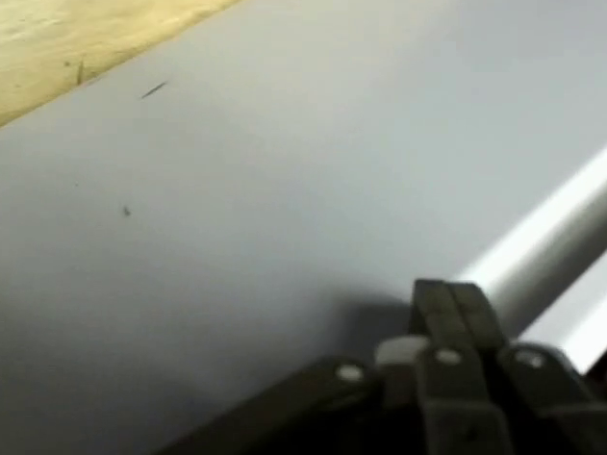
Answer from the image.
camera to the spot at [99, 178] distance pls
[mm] Around 246 millimeters.
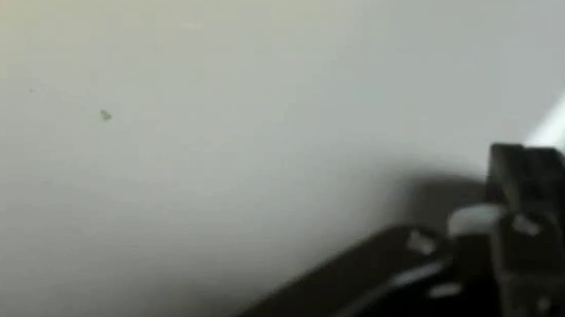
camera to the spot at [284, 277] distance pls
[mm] Around 175 millimeters.
